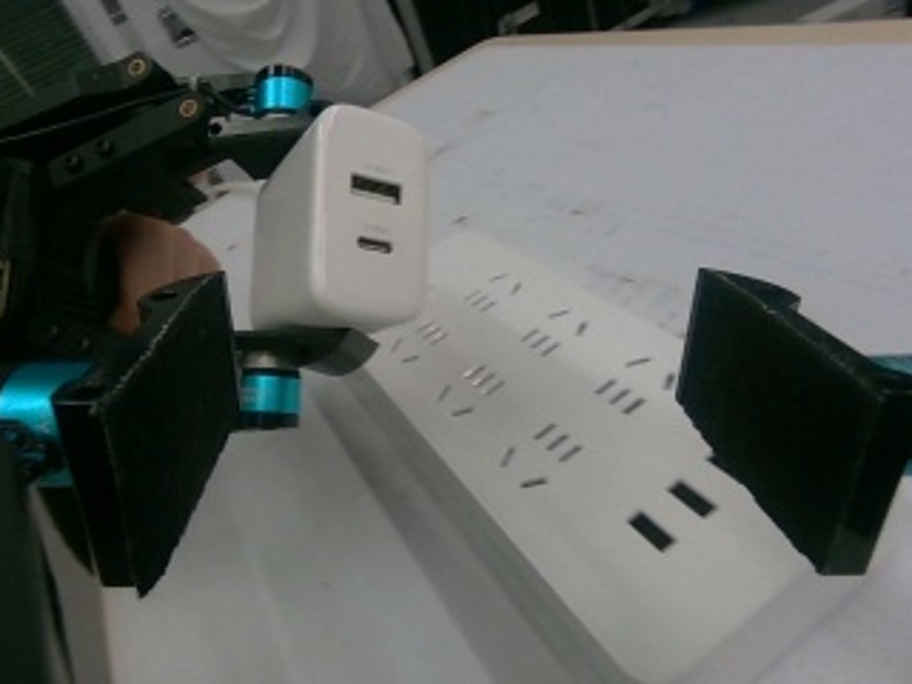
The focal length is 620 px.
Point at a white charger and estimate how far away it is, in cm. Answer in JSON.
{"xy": [340, 212], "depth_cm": 12.9}
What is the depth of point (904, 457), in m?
0.069
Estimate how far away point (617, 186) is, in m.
0.349
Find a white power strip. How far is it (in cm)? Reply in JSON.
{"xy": [668, 591], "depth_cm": 14.4}
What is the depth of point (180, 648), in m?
0.220
